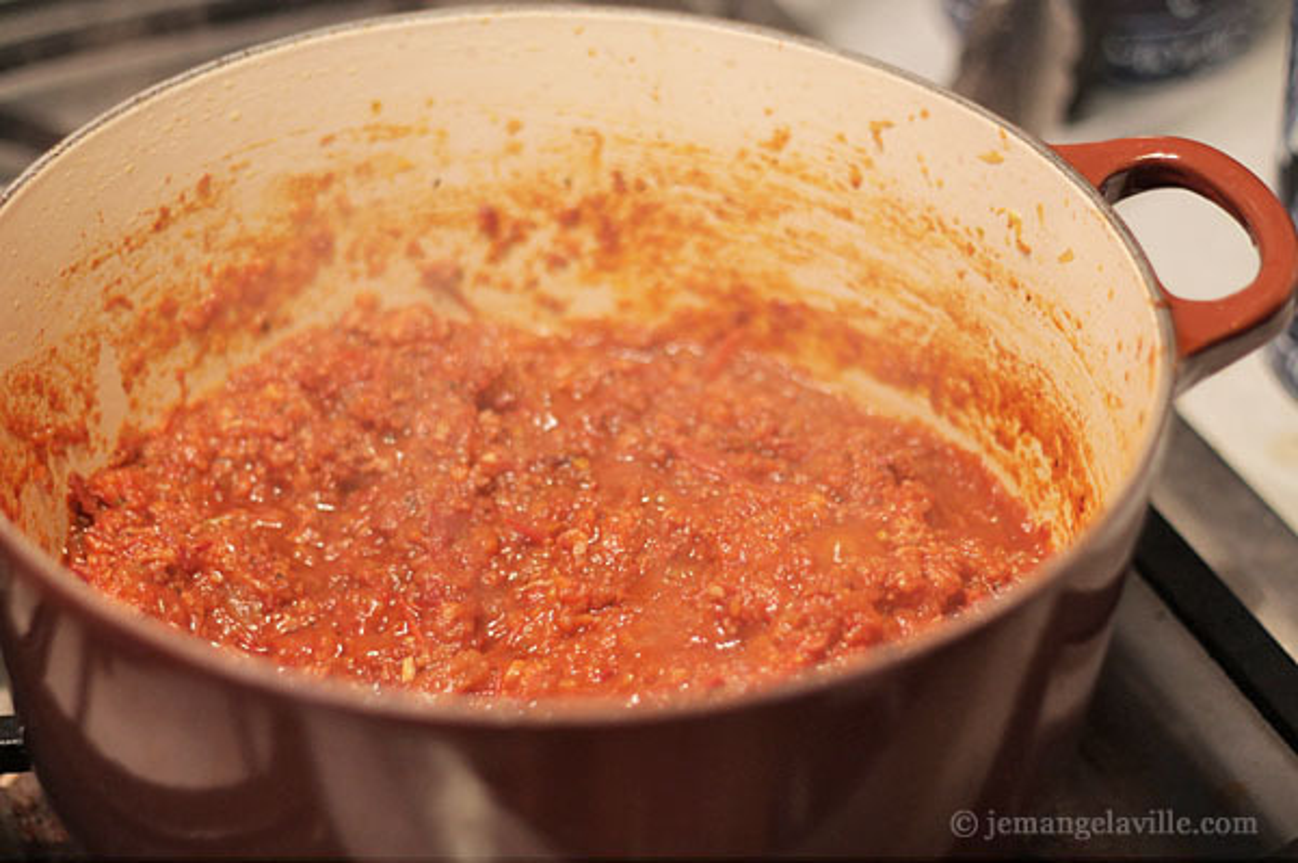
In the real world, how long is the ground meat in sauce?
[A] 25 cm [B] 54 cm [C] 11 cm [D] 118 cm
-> [A]
